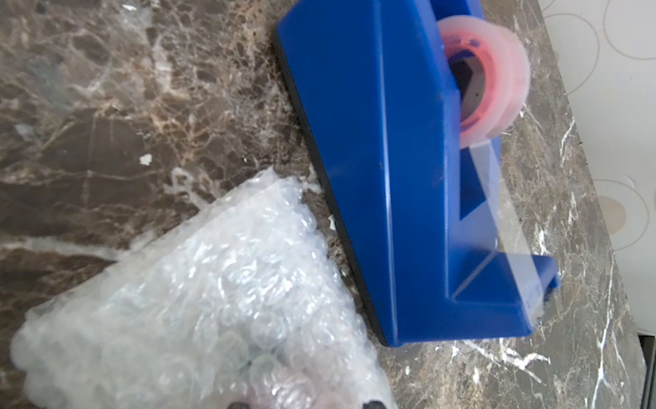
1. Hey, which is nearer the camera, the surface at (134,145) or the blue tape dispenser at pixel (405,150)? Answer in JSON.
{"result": "surface at (134,145)"}
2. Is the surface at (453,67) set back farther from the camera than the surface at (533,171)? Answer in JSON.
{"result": false}
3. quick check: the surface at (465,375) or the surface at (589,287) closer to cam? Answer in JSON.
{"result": "surface at (465,375)"}
